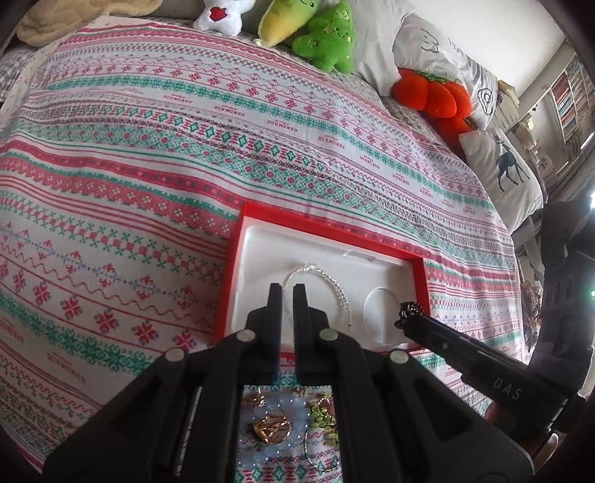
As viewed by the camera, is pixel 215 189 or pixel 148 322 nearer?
pixel 148 322

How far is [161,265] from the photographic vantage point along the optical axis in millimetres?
146

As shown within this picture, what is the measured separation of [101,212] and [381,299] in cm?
24.7

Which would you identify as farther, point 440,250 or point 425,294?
point 440,250

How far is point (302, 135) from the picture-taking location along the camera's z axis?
28.3 cm

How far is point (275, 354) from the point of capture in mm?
73

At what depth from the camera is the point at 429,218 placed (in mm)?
349

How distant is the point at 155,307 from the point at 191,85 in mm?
273

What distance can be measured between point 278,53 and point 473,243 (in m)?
0.545

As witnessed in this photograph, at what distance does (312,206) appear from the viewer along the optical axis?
9.09 inches

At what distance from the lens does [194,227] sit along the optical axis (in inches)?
6.92

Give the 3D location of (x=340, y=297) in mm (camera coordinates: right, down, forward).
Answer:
(41, 49, 170)

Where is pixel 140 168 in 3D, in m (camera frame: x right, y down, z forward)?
(-0.133, -0.059, 0.169)

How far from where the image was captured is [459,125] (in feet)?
1.905

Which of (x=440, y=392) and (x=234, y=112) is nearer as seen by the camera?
(x=440, y=392)

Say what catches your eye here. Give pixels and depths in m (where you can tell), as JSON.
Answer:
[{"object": "white moulded insert", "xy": [260, 237], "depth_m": 0.159}, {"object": "black beaded bracelet", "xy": [408, 312]}, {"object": "clear beaded bracelet", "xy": [344, 297]}]

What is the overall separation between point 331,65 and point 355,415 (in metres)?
0.610

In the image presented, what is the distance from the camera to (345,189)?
9.87 inches
